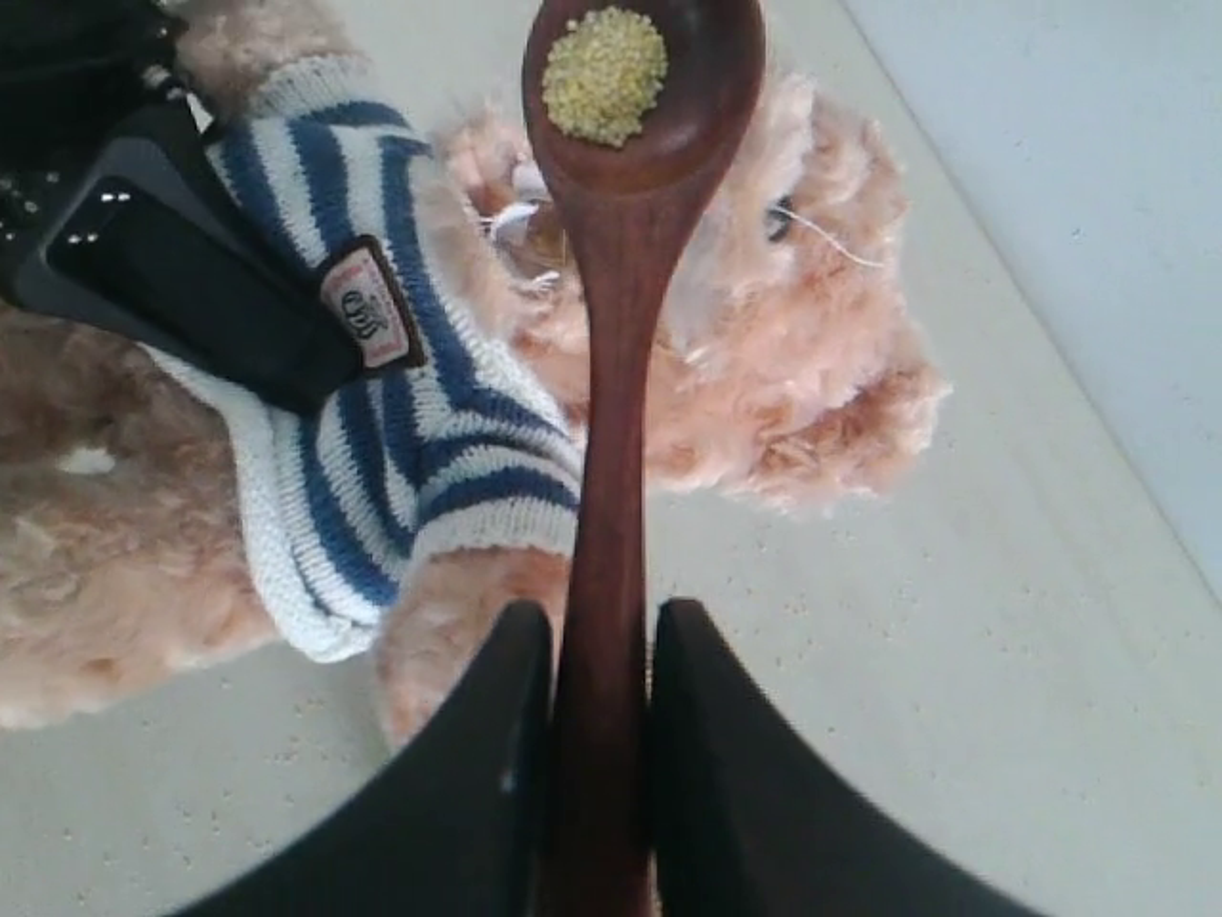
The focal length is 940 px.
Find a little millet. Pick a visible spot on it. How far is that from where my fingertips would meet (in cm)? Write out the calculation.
Where the fingertips would meet: pixel (602, 668), depth ≈ 12.0 cm
Little millet: pixel (604, 73), depth ≈ 13.1 cm
Ahead = object depth − fingertip depth = 13.1 − 12.0 = 1.1 cm
Right of the fingertips ≈ 0.0 cm
Down from the fingertips ≈ -8.0 cm
Total distance = √(ahead² + right² + down²) = √(1.1² + 0.0² + (-8.0)²) = 8.1 cm
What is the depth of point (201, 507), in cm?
21.3
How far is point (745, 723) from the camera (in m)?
0.089
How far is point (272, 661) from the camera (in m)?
0.361
